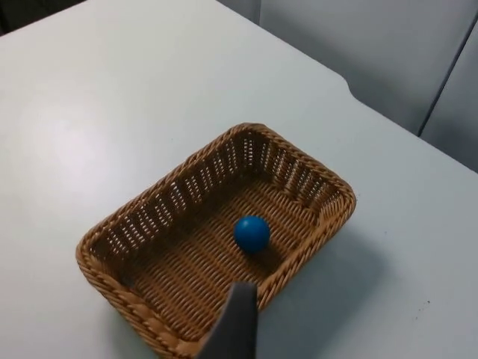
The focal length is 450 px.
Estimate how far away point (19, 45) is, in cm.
80.9
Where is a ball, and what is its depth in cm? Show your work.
Location: (252, 233)
Opposite edges: (252, 215), (252, 253)
Size in pixels = 253 - 215 = 38 px
Actual size ≈ 4.5 cm
Distance from the camera = focal length × actual size / size in pixels = 450 × 4.5 / 38 = 53.3 cm
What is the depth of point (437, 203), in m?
0.634
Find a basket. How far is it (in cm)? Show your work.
Location: (217, 239)
Opposite edges: (119, 311), (321, 163)
Size in pixels = √((321 - 119)² + (311 - 163)²) = 250 px
Actual size ≈ 29.8 cm
Distance from the camera = focal length × actual size / size in pixels = 450 × 29.8 / 250 = 53.6 cm
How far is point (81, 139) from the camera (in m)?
0.677
